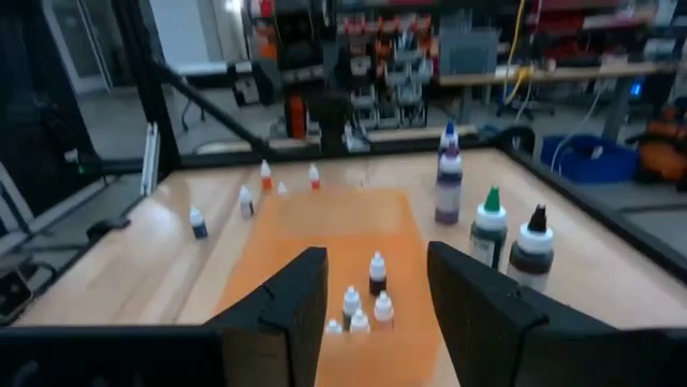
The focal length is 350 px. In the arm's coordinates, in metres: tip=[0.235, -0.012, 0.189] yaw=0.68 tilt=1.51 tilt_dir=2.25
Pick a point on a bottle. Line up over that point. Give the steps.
Bottle: pixel (490, 227)
Spot straight below the gripper: below the picture
Offset right in the picture ≈ 0.122 m
Offset up in the picture ≈ 0.201 m
Picture right, in the arm's axes = (cos(yaw), sin(yaw)) = (cos(0.68), sin(0.68)) = (0.778, 0.629)
Picture up, in the arm's axes = (-sin(yaw), cos(yaw)) = (-0.629, 0.778)
Move = offset right × picture right + offset up × picture up = 0.122 × (0.778, 0.629) + 0.201 × (-0.629, 0.778) = (-0.032, 0.233) m
New position = tip + move = (0.235, -0.012) + (-0.032, 0.233) = (0.203, 0.221) m
Distance to move = √((-0.032)² + 0.233²) = 0.235 m
Lined up to begin with (within 0.02 m)? 0.235 ≥ 0.02, so no
